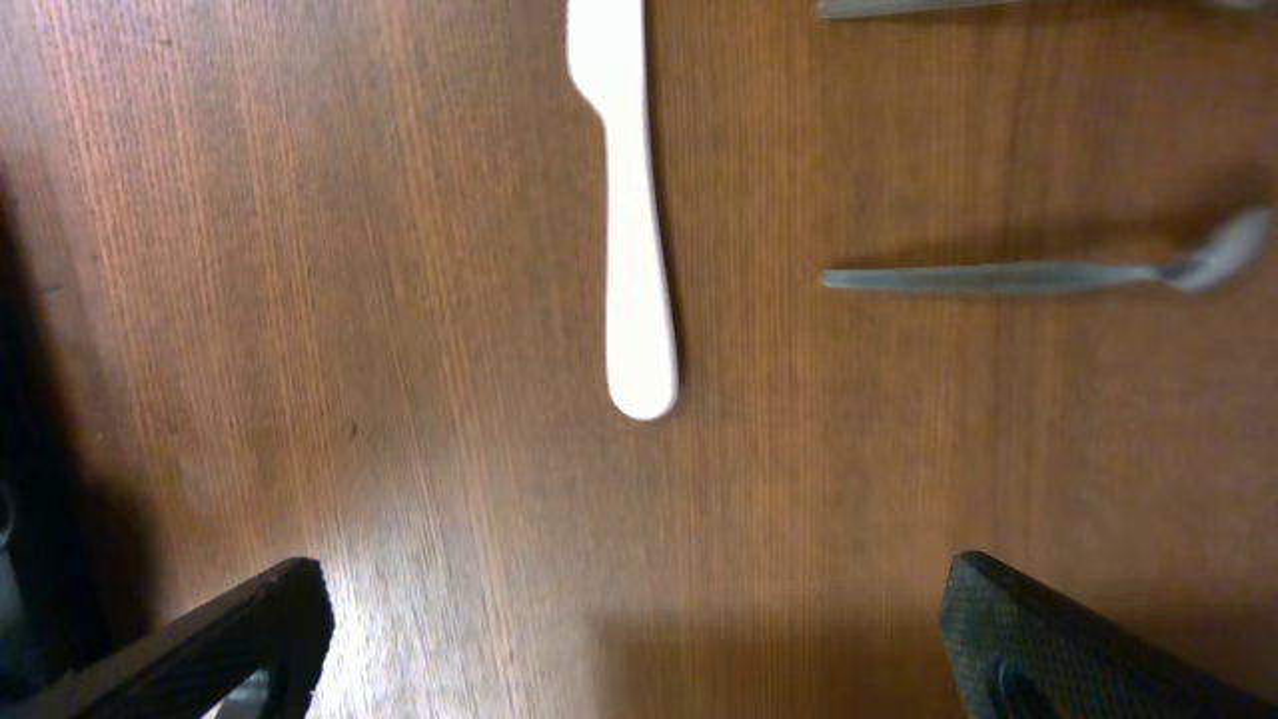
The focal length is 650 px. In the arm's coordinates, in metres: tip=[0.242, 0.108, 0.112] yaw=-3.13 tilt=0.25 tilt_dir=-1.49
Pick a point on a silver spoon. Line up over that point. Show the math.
Silver spoon: at (1235, 242)
Going straight down, the gripper lands at: (644, 385)
Offset right in the image: about 0.186 m
Offset up in the image: about 0.049 m
Image right, in the arm's axes = (cos(yaw), sin(yaw)) = (cos(-3.13), sin(-3.13)) = (-1.000, -0.012)
Image up, in the arm's axes = (-sin(yaw), cos(yaw)) = (0.012, -1.000)
Move = offset right * image right + offset up * image up = 0.186 * (-1.000, -0.012) + 0.049 * (0.012, -1.000) = (-0.185, -0.051) m
Goal = tip + move = (0.242, 0.108) + (-0.185, -0.051) = (0.057, 0.057) m
Length of the move = sqrt((-0.185)^2 + (-0.051)^2) = 0.192 m
Lined up already (within 0.02 m)? 0.192 >= 0.02, so no
